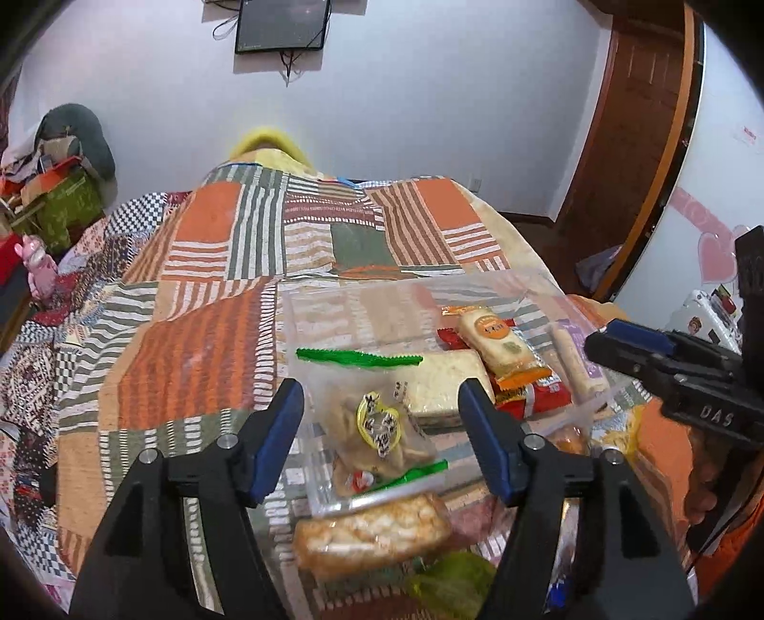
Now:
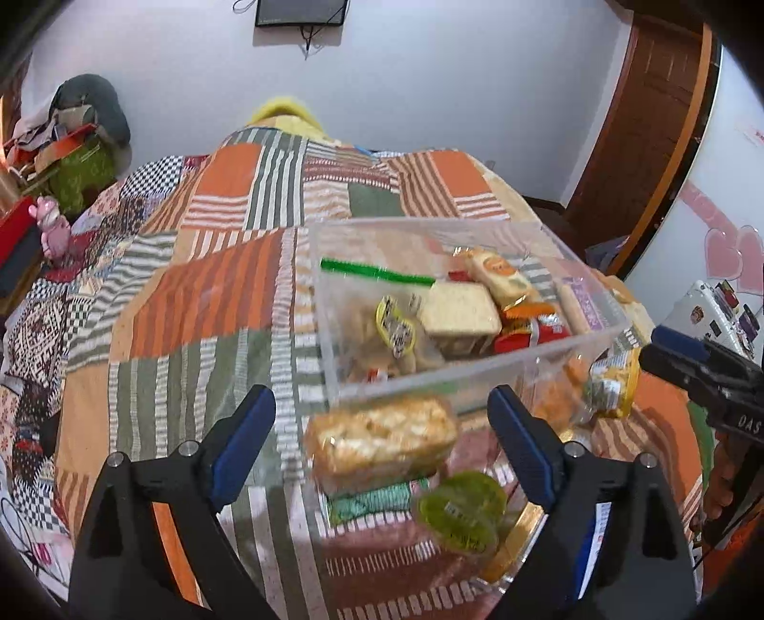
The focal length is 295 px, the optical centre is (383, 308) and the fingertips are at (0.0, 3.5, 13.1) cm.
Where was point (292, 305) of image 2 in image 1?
[274, 380]
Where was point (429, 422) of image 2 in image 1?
[417, 523]
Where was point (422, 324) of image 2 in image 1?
[409, 409]
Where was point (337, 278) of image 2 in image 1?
[316, 368]
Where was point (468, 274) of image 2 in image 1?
[459, 336]
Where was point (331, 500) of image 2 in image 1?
[325, 583]
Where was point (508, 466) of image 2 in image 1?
[501, 534]
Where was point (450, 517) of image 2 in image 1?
[441, 600]
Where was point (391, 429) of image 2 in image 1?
[378, 534]
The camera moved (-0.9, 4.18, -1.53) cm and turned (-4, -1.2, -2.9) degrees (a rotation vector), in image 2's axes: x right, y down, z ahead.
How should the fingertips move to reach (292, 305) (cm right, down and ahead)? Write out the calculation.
In image 1: (274, 380)
Lens distortion: too large to triangulate
Estimated depth ≈ 25.4 cm
Right of the camera ≈ -8.1 cm
Down from the camera ≈ -0.3 cm
Offset = (right, down, depth) − fingertips = (-8.1, -0.3, 25.4) − (0.0, 3.5, 13.1) = (-8.1, -3.8, 12.3) cm
Would the fingertips close on that exact spot? no
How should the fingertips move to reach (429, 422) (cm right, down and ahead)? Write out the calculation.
In image 1: (417, 523)
Lens distortion: too large to triangulate
Estimated depth ≈ 13.8 cm
Right of the camera ≈ 2.3 cm
Down from the camera ≈ 5.7 cm
Offset = (right, down, depth) − fingertips = (2.3, 5.7, 13.8) − (0.0, 3.5, 13.1) = (2.3, 2.2, 0.7) cm
Would the fingertips close on that exact spot? no
